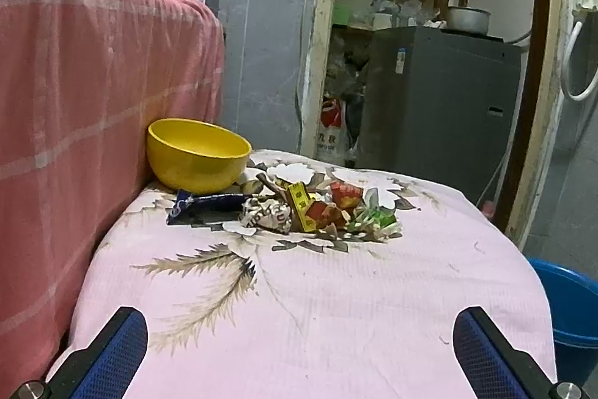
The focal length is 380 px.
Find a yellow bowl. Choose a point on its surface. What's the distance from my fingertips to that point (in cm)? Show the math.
Where the fingertips would meet: pixel (295, 302), depth ≈ 13.1 cm
Yellow bowl: pixel (194, 155), depth ≈ 40.9 cm
Forward = object depth - fingertip depth = 40.9 - 13.1 = 27.8 cm
Right of the fingertips ≈ -11.4 cm
Down from the fingertips ≈ -9.0 cm
Distance = √(forward² + right² + down²) = √(27.8² + (-11.4)² + (-9.0)²) = 31.4 cm
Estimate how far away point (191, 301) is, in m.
0.271
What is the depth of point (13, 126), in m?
0.176
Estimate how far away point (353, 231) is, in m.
0.415
